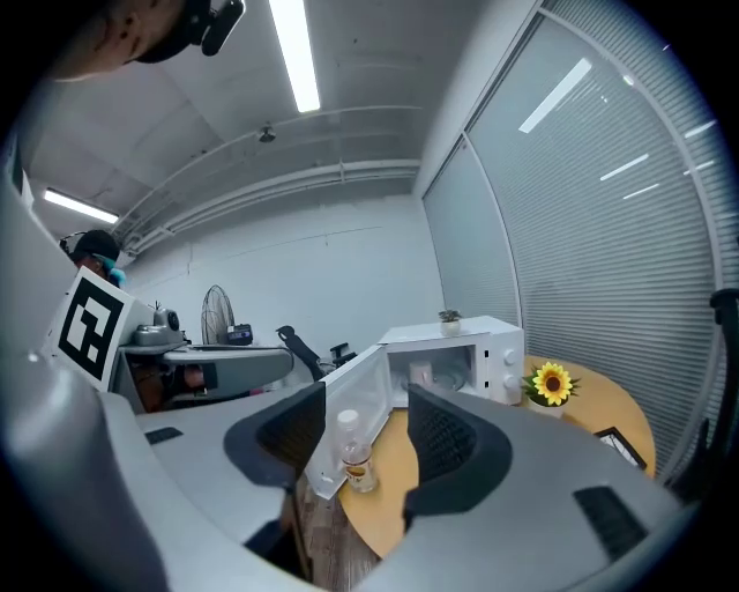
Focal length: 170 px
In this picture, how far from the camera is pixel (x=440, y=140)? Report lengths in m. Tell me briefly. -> Pixel (x=440, y=140) has a depth from the camera of 1.352 m.
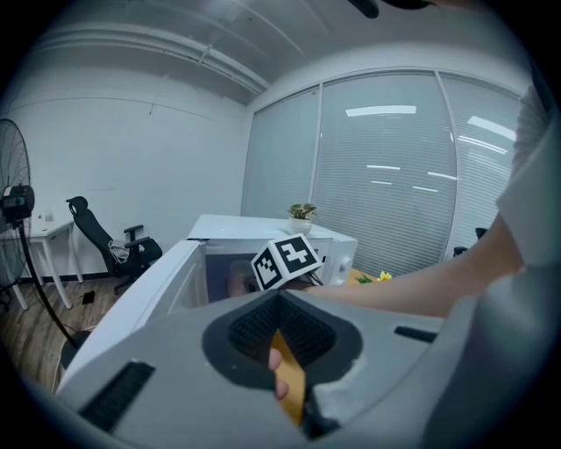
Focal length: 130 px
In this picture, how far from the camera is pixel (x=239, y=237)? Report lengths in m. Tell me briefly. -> Pixel (x=239, y=237) has a depth from the camera of 0.252 m.
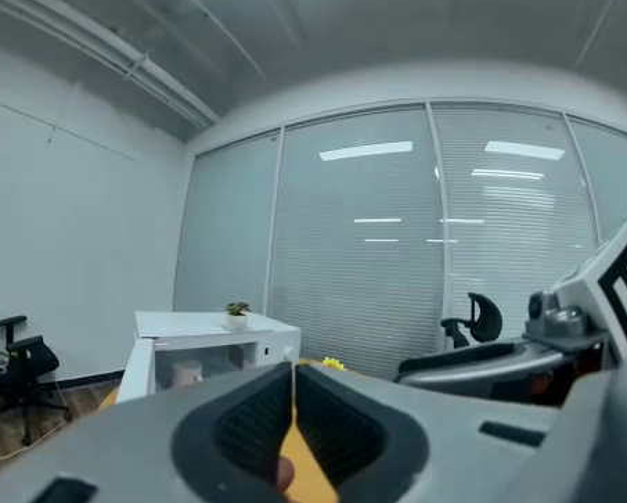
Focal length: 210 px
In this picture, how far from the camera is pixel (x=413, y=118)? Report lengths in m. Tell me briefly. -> Pixel (x=413, y=118) has a depth from the camera of 1.237 m.
